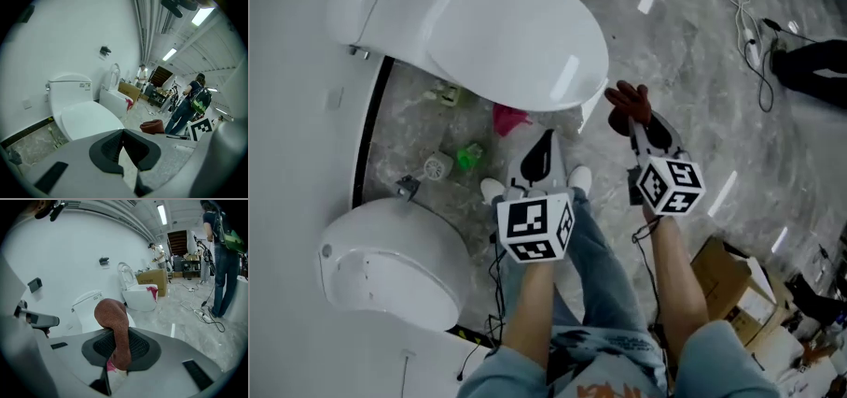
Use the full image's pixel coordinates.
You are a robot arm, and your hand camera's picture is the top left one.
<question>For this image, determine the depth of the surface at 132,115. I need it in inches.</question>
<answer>The depth is 58.1 inches.</answer>
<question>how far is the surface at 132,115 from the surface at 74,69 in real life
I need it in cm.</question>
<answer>Roughly 147.7 centimetres in a straight line.</answer>
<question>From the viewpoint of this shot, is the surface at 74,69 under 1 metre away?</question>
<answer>yep</answer>
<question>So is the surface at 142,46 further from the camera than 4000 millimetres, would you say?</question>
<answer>nope</answer>
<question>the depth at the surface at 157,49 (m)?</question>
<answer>It's about 2.194 metres away.</answer>
